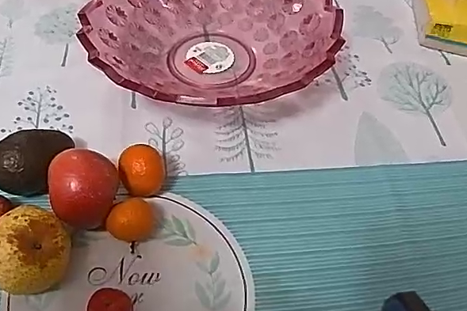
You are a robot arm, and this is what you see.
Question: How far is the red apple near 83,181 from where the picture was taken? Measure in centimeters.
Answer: 36.8

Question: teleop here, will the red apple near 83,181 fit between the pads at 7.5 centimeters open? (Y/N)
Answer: Y

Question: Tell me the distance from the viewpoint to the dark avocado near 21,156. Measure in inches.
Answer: 15.8

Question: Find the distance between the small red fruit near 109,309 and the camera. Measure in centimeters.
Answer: 33.7

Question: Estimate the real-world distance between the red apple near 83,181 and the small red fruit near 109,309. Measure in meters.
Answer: 0.100

